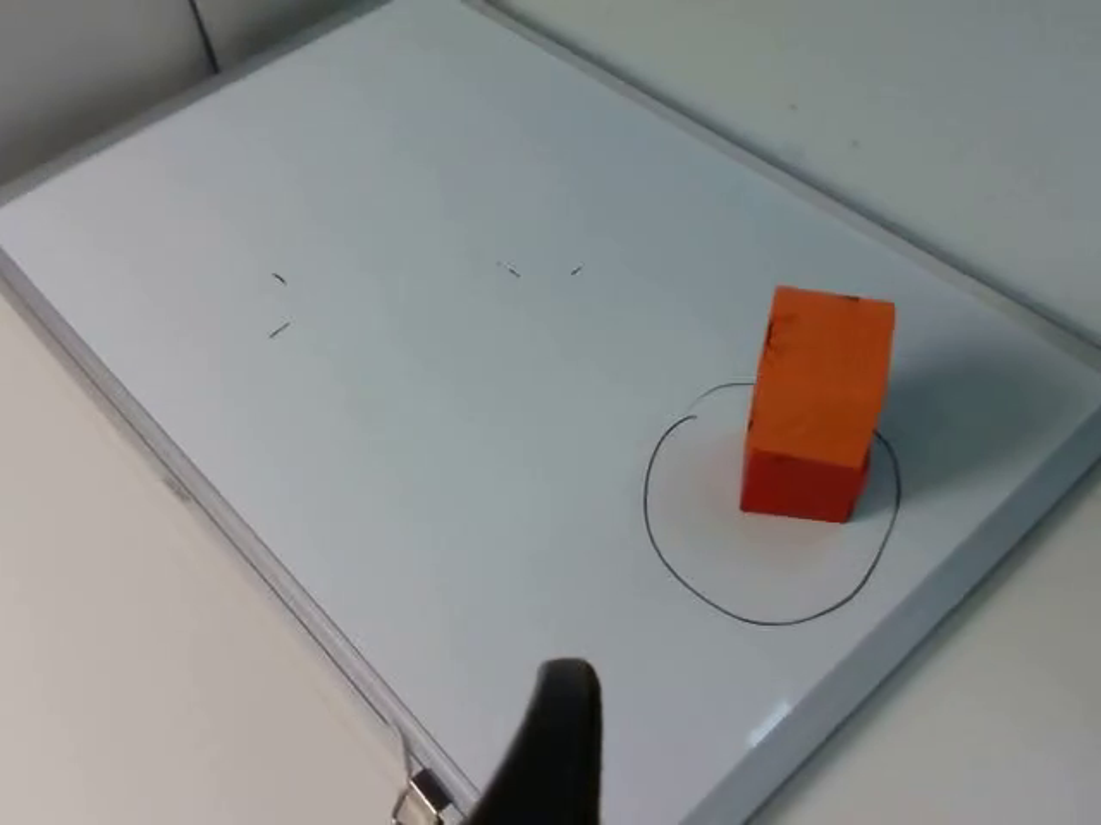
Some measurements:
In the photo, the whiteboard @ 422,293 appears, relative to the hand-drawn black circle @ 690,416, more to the left.
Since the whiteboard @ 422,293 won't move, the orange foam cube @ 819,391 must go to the left in the image to meet it.
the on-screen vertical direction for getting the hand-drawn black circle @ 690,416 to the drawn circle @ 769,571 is down
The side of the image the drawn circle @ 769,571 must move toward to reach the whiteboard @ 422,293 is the left.
